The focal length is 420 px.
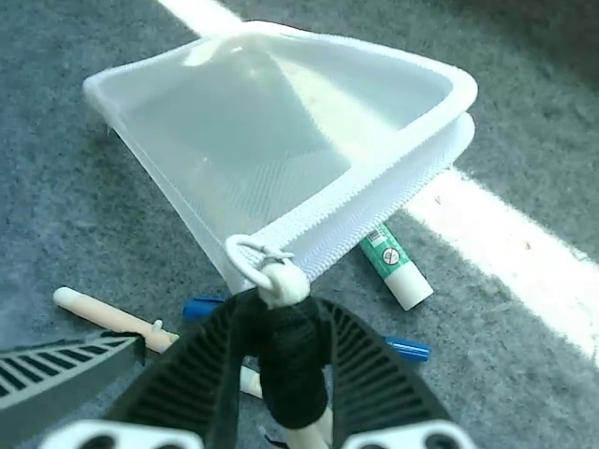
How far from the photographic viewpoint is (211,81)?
0.958ft

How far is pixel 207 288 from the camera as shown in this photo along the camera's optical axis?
0.254 m

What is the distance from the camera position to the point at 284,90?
284mm

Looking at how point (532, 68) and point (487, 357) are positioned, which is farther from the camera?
point (532, 68)

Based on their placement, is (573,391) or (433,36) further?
(433,36)

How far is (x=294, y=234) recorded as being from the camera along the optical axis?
0.135m

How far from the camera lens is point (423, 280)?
0.775 feet

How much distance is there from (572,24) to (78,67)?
1.195ft

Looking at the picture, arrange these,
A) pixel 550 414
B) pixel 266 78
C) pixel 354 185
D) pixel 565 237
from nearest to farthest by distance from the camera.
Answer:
1. pixel 354 185
2. pixel 550 414
3. pixel 565 237
4. pixel 266 78

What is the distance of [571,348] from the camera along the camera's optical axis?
0.783ft

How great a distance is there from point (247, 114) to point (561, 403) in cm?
25.3

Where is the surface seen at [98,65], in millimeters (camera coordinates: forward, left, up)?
(307, 153, 115)

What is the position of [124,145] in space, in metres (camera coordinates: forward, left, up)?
(0.286, 0.125, 0.054)

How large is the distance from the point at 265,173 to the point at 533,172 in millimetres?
173

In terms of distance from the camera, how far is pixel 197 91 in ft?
0.951

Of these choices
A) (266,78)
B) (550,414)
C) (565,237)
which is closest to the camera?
(550,414)

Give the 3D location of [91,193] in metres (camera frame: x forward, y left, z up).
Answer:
(0.274, 0.142, 0.021)

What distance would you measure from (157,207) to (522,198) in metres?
0.233

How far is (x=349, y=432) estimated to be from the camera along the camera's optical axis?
0.078 m

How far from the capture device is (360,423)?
80mm

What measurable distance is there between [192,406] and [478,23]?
330 millimetres

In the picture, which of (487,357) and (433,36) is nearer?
(487,357)

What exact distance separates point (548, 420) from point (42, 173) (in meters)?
0.339
